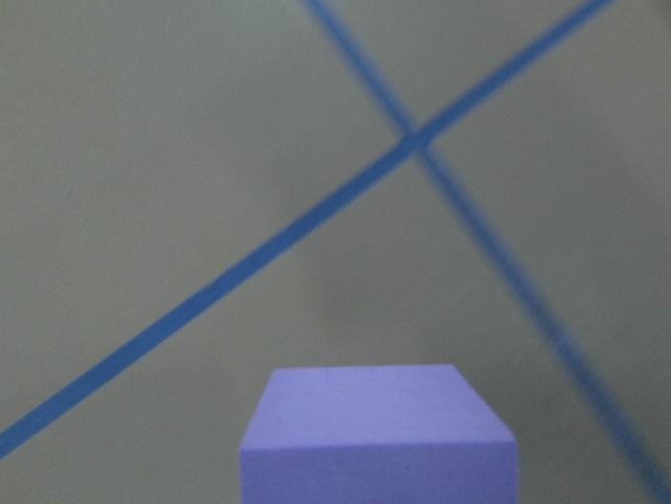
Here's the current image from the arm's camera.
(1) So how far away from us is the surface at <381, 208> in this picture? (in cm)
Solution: 30.7
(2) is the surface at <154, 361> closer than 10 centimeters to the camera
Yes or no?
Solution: No.
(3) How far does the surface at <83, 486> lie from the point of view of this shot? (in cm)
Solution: 25.1
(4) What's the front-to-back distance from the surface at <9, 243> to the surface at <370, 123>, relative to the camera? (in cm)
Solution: 5.2
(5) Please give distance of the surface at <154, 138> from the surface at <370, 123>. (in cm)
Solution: 13.3
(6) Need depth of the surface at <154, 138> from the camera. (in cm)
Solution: 28.9
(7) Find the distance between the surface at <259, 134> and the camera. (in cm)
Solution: 30.1
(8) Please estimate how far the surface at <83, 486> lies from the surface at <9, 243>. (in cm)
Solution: 13.5
